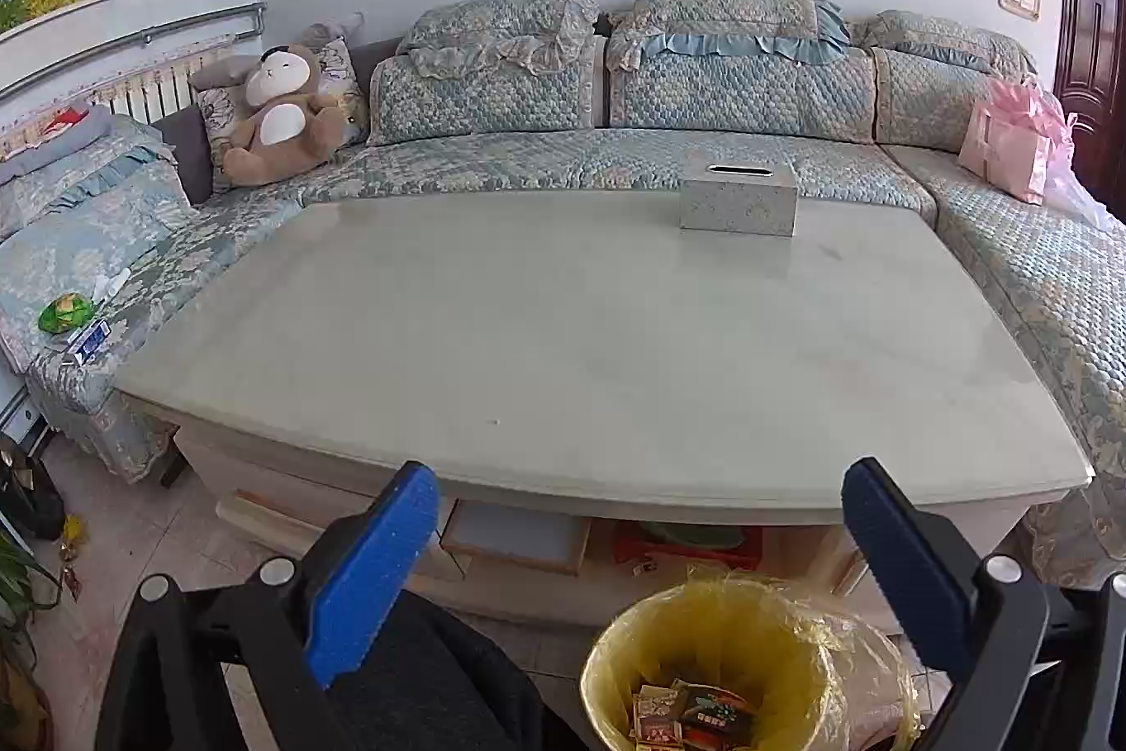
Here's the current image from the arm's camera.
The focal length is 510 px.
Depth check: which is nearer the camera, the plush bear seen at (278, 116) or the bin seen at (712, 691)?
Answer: bin
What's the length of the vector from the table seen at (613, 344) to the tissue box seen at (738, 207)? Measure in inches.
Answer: 13.7
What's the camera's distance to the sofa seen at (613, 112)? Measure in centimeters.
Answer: 164.5
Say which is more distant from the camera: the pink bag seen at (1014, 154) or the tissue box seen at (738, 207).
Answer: pink bag
